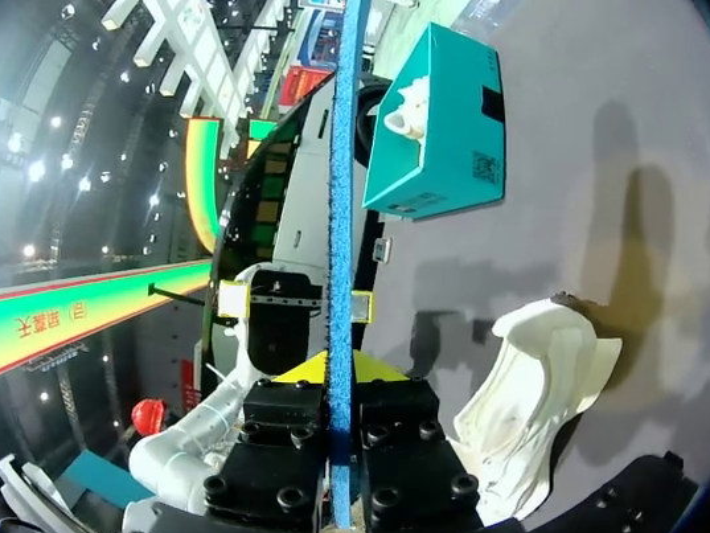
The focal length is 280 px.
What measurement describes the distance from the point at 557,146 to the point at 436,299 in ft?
1.175

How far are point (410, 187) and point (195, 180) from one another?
6573 millimetres

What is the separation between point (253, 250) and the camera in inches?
103.43

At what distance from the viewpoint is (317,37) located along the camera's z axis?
5374 mm

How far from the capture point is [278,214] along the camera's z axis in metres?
2.624

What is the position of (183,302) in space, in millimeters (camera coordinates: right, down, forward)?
(-4128, 916, 5827)

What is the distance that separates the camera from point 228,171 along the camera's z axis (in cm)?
562.8

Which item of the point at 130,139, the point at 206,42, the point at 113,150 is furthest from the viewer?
the point at 206,42

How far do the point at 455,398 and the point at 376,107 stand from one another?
9.793 ft

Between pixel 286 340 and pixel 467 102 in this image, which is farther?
pixel 467 102

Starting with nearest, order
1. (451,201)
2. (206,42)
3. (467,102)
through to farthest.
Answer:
(467,102), (451,201), (206,42)

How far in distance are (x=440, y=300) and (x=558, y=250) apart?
0.281m

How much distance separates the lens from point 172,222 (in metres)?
5.786

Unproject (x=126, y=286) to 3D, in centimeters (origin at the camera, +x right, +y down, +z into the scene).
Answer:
(-501.4, 52.1, 465.8)

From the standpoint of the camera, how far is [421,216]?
641 mm

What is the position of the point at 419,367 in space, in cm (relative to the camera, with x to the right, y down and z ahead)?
(13.4, 20.7, 54.0)

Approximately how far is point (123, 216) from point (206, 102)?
11.615 ft

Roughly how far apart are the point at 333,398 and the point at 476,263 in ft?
1.296

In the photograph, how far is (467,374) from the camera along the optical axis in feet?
1.256

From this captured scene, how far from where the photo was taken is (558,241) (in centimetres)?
25.5

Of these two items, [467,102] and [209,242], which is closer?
[467,102]

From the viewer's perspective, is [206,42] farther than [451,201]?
Yes

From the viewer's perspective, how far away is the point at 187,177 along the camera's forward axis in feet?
17.856
